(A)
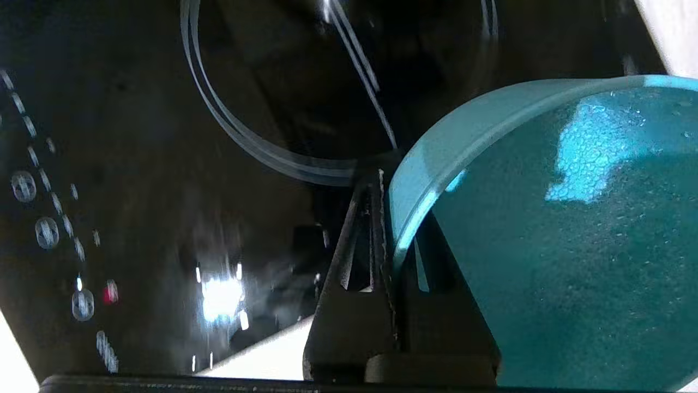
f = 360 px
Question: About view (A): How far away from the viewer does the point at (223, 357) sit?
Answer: 23.2 centimeters.

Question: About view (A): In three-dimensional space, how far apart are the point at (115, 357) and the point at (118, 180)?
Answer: 11.5 centimeters.

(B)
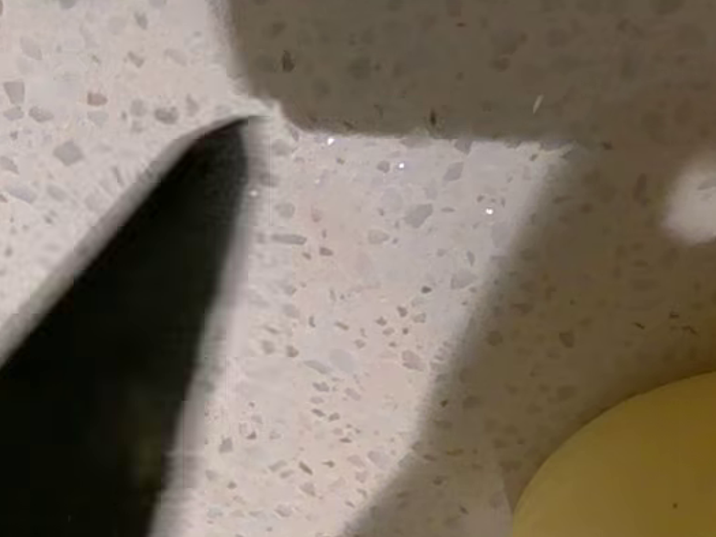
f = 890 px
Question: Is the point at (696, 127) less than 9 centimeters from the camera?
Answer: No.

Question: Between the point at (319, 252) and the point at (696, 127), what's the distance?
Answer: 7.0 centimeters.

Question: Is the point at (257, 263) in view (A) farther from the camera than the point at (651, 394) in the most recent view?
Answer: Yes.

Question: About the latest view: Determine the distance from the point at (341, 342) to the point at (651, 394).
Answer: 6.1 centimeters.

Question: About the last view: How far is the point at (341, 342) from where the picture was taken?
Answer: 17.9 centimeters.

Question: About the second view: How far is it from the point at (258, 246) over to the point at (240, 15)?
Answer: 4.4 centimeters.

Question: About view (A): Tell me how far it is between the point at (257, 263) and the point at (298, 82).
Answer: 12.2 centimeters.

